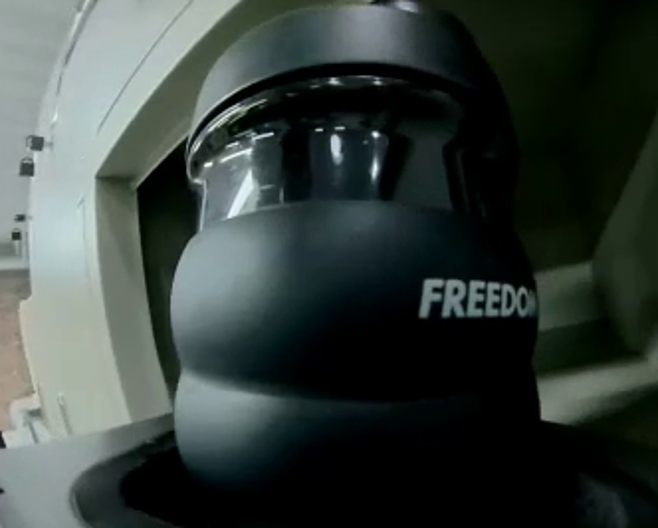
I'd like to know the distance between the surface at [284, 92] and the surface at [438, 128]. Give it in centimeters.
4.2 cm.
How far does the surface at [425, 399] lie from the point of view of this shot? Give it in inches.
2.5 in.
